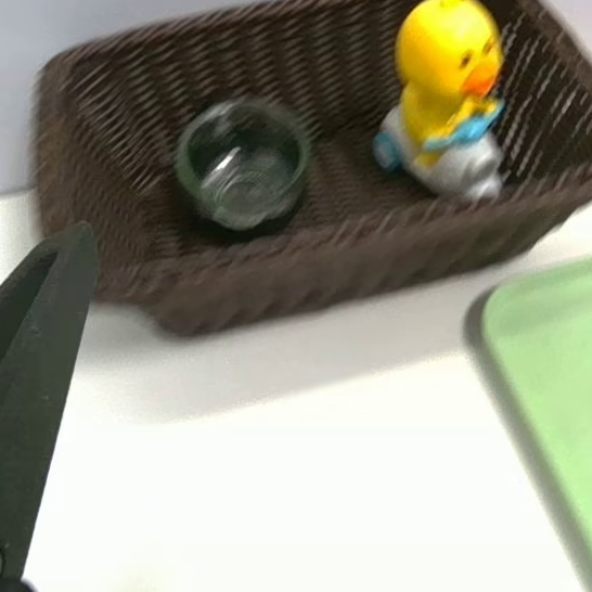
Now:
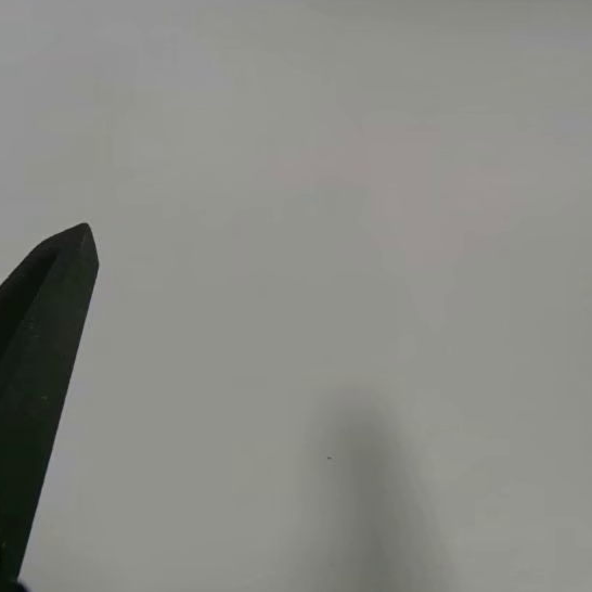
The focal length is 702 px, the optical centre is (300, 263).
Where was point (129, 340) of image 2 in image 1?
out of view
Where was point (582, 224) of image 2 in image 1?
out of view
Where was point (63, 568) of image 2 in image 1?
out of view
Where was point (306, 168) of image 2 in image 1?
out of view
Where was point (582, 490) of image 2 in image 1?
out of view
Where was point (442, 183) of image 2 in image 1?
out of view
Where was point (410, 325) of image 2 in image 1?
out of view
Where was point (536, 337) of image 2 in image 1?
out of view
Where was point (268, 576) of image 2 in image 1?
out of view
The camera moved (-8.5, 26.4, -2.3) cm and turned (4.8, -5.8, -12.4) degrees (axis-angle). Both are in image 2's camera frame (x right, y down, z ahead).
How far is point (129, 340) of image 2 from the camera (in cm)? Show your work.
Same point in image 1: out of view, so can't triangulate
Depth by eye: about 22.6 cm
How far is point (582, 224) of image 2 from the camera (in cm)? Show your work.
Same point in image 1: out of view, so can't triangulate
Depth by eye: about 25.5 cm
